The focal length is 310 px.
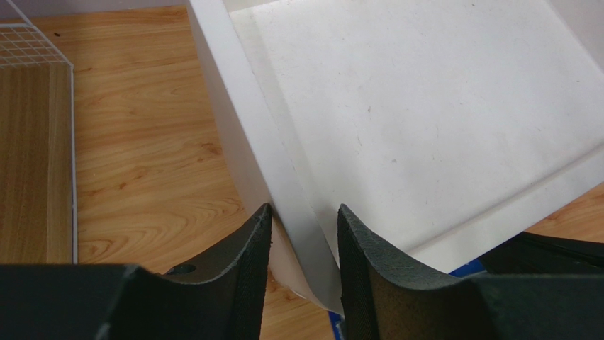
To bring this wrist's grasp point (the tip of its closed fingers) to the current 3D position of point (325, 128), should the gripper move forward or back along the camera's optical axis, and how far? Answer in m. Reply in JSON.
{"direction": "forward", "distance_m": 0.032}

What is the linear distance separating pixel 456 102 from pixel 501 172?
0.052m

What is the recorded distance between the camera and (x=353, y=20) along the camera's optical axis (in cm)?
20.2

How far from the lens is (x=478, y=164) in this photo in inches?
7.34

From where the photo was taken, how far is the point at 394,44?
20.2 cm

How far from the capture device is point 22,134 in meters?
0.356

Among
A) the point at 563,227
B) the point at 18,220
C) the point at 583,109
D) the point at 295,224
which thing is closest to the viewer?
the point at 295,224

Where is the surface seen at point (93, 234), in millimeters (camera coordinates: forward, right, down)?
(349, -245, 70)

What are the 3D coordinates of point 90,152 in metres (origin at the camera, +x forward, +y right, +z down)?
(0.375, -0.268, -0.025)

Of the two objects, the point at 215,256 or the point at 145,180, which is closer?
the point at 215,256

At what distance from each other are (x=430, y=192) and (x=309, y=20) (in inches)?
5.20

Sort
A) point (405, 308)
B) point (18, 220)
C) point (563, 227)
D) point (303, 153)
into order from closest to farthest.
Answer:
point (405, 308), point (303, 153), point (18, 220), point (563, 227)

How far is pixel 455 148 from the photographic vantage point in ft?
0.617

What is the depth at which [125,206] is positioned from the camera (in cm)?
36.3

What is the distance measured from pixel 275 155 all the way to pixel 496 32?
192 millimetres

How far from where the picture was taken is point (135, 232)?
0.356 meters

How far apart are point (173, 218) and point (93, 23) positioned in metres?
0.308

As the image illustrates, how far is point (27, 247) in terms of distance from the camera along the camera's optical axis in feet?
1.059

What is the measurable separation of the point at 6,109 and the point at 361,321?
48.1cm

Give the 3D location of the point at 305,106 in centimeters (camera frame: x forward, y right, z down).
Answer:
(18.3, -0.1, -4.0)

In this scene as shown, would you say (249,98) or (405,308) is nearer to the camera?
(405,308)

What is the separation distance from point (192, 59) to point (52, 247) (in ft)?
0.949

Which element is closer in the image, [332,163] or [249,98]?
[249,98]

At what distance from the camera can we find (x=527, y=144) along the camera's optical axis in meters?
0.194

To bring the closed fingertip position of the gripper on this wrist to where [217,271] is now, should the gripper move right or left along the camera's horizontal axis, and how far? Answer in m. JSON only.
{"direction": "left", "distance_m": 0.019}

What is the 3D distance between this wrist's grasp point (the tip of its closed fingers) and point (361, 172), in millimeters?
47

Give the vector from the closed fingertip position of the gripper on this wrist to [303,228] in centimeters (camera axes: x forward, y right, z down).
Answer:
(-1.9, -0.1, 0.5)
